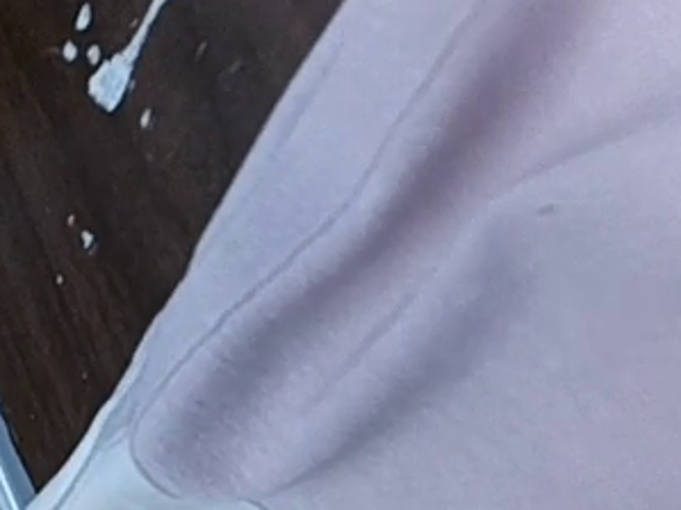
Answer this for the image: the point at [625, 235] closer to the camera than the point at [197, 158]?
Yes

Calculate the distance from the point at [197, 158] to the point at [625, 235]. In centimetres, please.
7.3 centimetres

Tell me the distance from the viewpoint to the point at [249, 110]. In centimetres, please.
11.1 centimetres

